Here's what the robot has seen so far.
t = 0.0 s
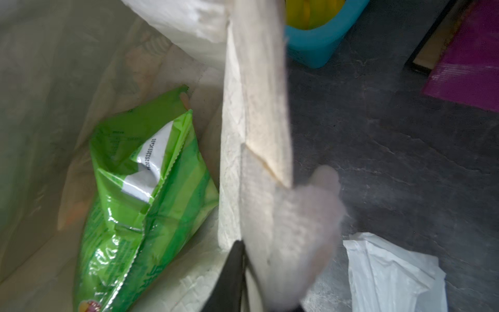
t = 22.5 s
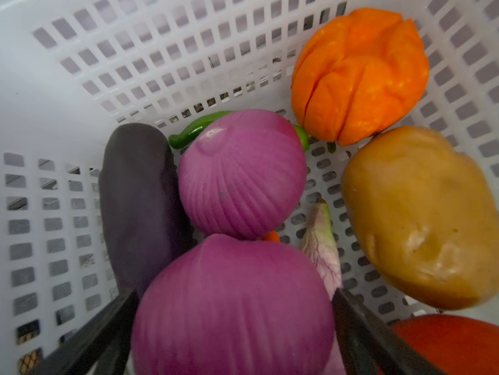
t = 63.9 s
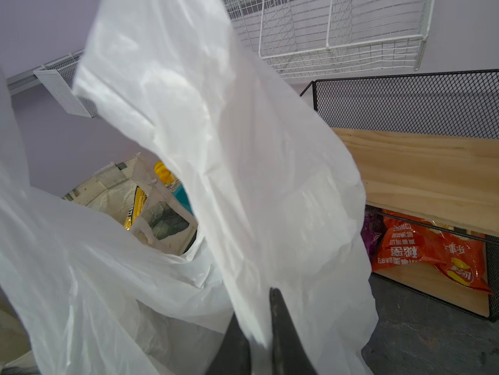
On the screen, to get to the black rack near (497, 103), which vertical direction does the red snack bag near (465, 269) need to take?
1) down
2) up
2) up
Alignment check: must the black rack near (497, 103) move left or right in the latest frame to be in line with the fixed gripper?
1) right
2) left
2) left
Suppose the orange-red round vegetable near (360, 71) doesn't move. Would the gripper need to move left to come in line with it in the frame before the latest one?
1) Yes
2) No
2) No
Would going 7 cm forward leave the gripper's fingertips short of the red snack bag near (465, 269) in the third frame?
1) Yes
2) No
1) Yes
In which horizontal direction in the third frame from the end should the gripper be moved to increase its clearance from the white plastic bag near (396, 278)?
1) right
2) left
2) left
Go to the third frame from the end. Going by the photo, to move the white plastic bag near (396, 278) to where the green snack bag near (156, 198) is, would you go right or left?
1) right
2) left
2) left
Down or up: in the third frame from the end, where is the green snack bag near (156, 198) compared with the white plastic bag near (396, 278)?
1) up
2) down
1) up
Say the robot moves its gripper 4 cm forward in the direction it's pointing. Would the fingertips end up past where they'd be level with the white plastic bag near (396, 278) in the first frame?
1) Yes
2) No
1) Yes
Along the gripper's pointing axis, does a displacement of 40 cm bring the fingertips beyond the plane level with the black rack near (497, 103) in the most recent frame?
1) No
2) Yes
2) Yes
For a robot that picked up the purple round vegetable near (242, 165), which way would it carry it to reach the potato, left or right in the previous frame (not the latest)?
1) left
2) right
2) right
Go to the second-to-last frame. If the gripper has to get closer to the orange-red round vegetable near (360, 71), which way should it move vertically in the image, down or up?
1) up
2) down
1) up
